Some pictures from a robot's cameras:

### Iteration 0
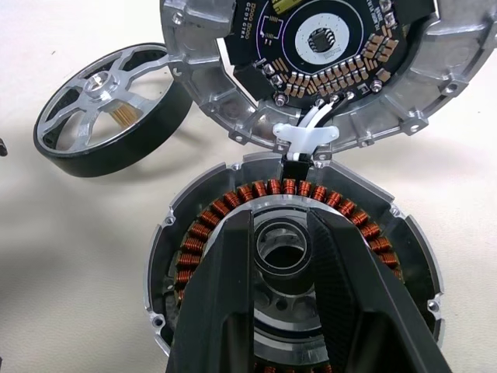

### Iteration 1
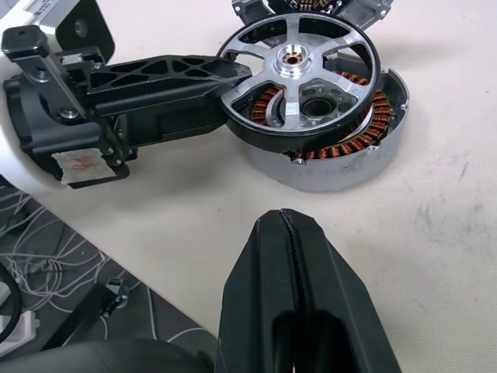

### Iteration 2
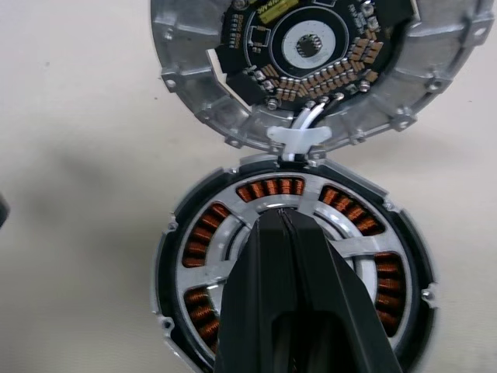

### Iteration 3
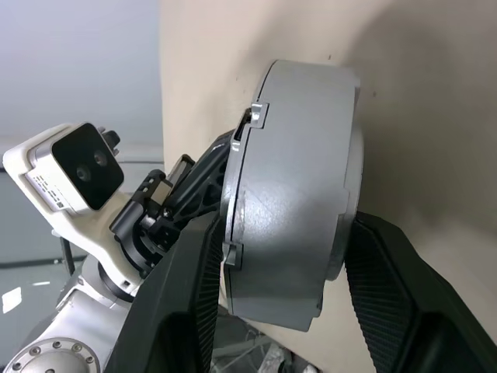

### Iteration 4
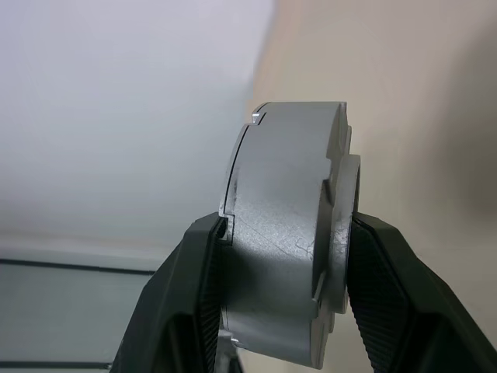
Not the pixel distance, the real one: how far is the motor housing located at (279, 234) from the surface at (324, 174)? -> 19 mm
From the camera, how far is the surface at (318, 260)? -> 76 mm
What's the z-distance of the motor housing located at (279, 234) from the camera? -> 76 mm
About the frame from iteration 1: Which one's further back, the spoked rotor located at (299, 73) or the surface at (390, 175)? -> the surface at (390, 175)
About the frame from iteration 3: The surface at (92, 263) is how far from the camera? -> 192 mm
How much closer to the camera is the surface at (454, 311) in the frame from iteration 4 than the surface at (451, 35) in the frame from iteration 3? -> 37 mm
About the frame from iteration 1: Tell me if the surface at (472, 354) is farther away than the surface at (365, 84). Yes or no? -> no
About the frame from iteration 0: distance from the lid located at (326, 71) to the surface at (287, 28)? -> 19 mm
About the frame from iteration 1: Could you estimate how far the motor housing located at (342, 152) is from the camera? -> 147 mm
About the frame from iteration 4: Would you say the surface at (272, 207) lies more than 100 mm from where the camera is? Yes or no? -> no
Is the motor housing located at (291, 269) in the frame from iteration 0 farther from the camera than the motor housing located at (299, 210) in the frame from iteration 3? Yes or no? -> yes
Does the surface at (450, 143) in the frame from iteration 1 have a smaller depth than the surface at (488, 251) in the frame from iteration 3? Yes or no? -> no
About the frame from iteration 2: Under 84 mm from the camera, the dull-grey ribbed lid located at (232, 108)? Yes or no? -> no
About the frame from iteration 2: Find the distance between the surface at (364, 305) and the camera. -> 61 mm
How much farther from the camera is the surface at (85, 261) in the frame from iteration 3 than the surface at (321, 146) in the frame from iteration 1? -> 49 mm
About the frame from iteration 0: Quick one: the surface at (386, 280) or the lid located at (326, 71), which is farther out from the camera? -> the lid located at (326, 71)
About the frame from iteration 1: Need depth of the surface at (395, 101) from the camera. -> 164 mm
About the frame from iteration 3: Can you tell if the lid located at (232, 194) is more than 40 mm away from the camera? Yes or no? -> yes
